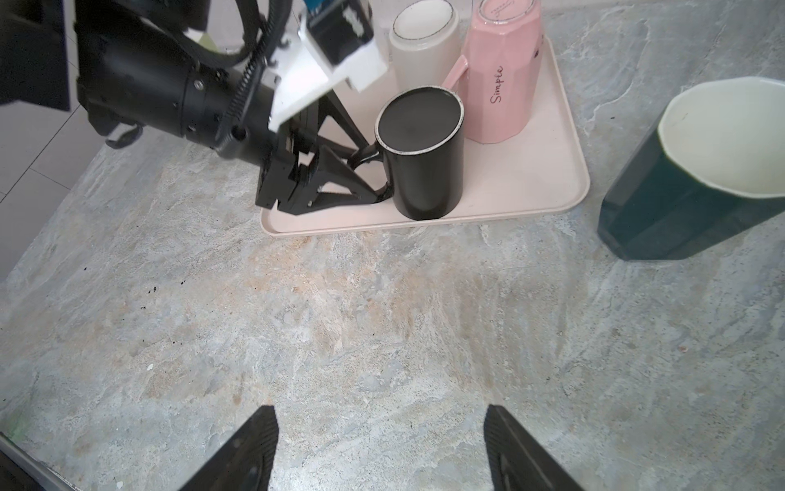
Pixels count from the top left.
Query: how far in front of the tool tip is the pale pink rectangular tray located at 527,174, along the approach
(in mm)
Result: Around 259 millimetres to go.
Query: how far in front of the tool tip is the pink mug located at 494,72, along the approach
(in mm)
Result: Around 257 millimetres to go.
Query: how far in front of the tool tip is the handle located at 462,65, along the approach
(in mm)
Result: Around 273 millimetres to go.
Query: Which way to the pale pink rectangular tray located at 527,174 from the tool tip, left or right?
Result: Right, no doubt.
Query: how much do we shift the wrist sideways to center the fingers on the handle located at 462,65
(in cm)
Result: Something like 8.1 centimetres right.
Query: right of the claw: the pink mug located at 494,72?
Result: Yep.
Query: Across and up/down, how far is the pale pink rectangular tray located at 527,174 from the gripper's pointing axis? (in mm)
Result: Go 165 millimetres right and 29 millimetres up.
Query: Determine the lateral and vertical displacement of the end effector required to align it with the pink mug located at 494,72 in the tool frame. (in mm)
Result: You'd move 110 millimetres right and 121 millimetres up.
